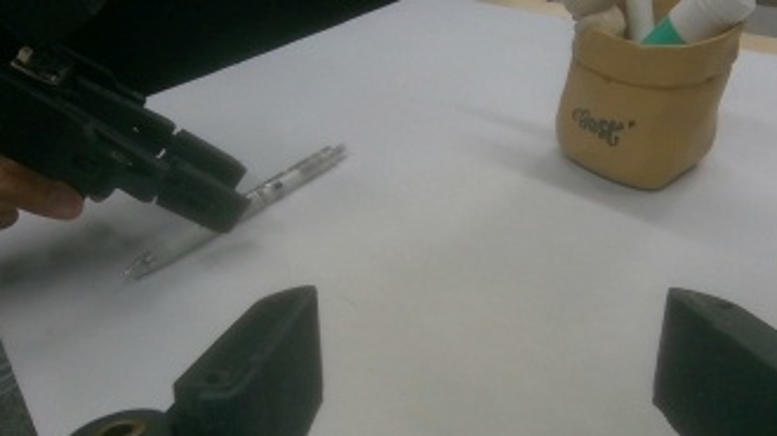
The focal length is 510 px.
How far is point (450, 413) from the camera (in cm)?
19.0
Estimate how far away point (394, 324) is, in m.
0.225
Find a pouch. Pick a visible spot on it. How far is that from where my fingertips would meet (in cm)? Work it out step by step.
Where the fingertips would meet: at (482, 312), depth ≈ 11.2 cm
Pouch: at (639, 111), depth ≈ 24.7 cm
Forward = object depth - fingertip depth = 24.7 - 11.2 = 13.5 cm
Right of the fingertips ≈ 8.7 cm
Down from the fingertips ≈ -8.9 cm
Total distance = √(forward² + right² + down²) = √(13.5² + 8.7² + (-8.9)²) = 18.4 cm
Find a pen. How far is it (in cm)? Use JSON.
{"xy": [283, 187], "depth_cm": 30.6}
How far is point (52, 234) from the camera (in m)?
0.303
